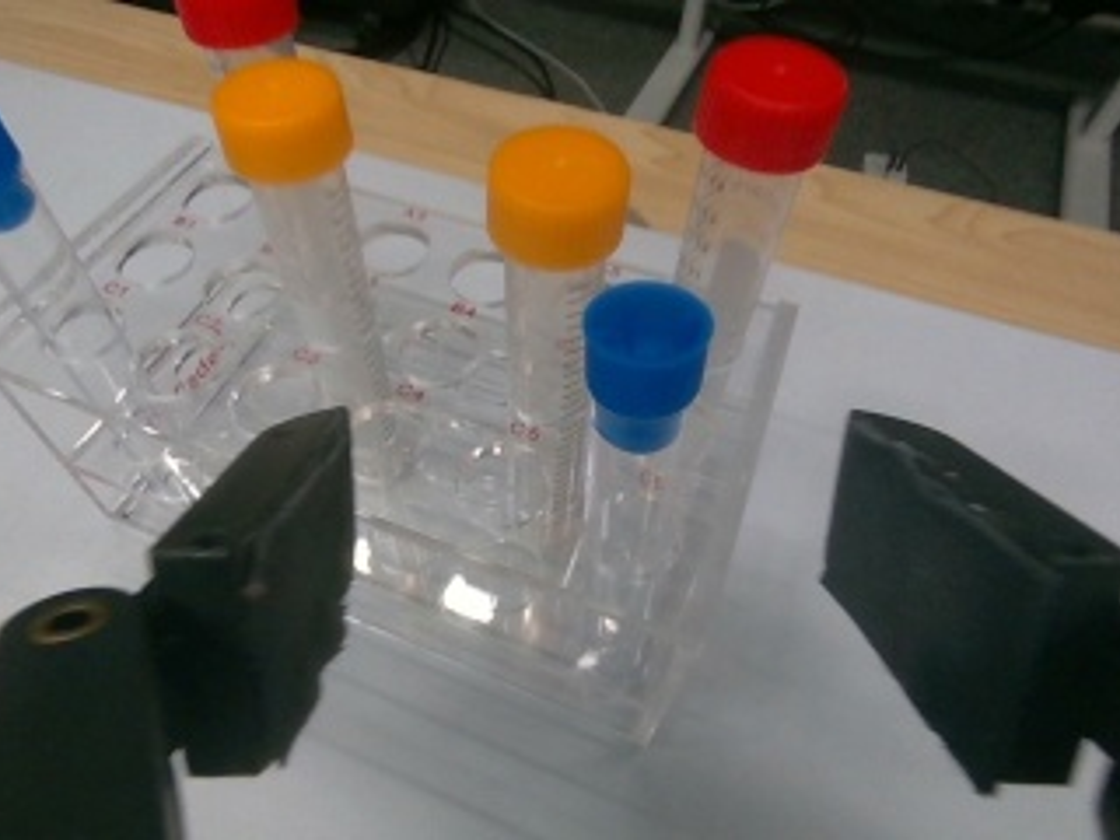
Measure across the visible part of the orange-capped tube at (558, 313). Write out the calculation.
Actual span ≈ 7.0 cm
Edge pixels: (558, 127), (558, 565)
Apparent span = 565 - 127 = 438 px
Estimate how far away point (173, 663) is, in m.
0.067
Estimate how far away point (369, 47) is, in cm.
154.4
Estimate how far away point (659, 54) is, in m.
1.561
